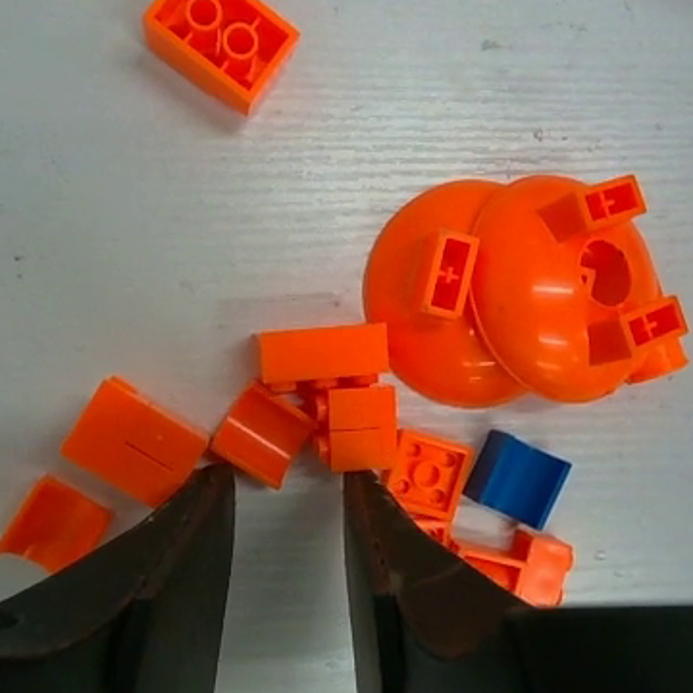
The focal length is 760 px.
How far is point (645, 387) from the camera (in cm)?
16.7
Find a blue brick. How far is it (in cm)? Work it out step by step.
Location: (518, 478)
Edges: (477, 461), (557, 498)
Size in the image = √((557 - 477)² + (498 - 461)²) = 88 px
Actual size ≈ 1.8 cm
Depth = focal length · actual size / size in the image = 760 · 1.8 / 88 = 15.5 cm
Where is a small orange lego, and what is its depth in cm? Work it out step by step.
Location: (60, 524)
Edges: (36, 563), (78, 492)
Size in the image = √((78 - 36)² + (563 - 492)²) = 82 px
Actual size ≈ 1.6 cm
Depth = focal length · actual size / size in the image = 760 · 1.6 / 82 = 14.8 cm
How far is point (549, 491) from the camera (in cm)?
15.7
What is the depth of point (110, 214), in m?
0.146
